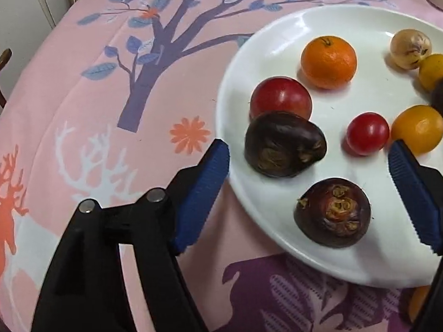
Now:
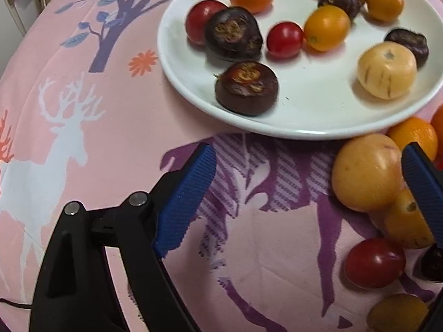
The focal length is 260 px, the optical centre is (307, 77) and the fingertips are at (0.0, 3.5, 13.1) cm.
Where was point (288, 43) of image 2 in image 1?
[373, 141]
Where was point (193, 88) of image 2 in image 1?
[256, 202]
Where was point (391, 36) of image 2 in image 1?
out of view
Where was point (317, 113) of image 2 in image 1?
[403, 245]
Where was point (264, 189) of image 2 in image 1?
[341, 310]
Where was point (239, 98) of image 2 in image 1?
[327, 233]
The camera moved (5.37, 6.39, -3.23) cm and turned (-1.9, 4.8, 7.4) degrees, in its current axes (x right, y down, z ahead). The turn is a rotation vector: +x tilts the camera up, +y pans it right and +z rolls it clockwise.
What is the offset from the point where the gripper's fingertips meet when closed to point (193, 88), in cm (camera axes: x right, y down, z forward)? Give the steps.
Match in image 1: (256, 202)
Lens distortion: too large to triangulate
Estimated depth: about 16.1 cm
Right of the camera: about -7.6 cm
Down from the camera: about 0.7 cm
Offset = (right, down, depth) - fingertips = (-7.6, 0.7, 16.1) - (0.0, 3.5, 13.1) = (-7.6, -2.8, 3.0) cm
Between the fingers? no
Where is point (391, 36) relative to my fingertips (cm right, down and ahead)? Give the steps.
Match in image 1: out of view, so can't triangulate
Estimated depth: about 20.4 cm
Right of the camera: about 6.9 cm
Down from the camera: about -3.4 cm
Offset = (right, down, depth) - fingertips = (6.9, -3.4, 20.4) - (0.0, 3.5, 13.1) = (6.9, -6.9, 7.3) cm
Between the fingers? no
